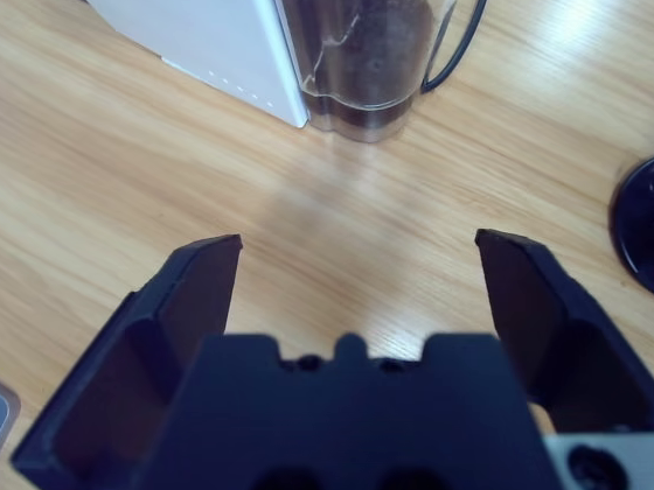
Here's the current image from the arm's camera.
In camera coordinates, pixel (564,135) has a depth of 9.7 in.
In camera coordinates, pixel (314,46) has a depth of 6.8 in.
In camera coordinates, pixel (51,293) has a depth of 10.2 in.
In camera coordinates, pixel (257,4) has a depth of 5.8 in.
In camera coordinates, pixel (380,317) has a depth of 9.4 in.
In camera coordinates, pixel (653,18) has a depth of 9.9 in.
